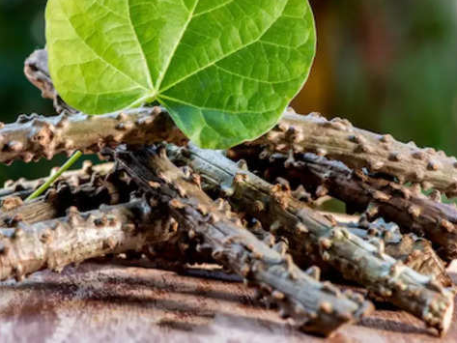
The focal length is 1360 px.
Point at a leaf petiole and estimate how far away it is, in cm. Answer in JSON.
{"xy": [55, 175], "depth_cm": 41.1}
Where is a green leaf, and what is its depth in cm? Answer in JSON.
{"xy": [183, 22], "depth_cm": 39.7}
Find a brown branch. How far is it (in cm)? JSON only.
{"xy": [32, 249], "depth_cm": 37.6}
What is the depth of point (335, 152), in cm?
40.9
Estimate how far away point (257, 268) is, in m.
0.364
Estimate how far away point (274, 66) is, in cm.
39.1
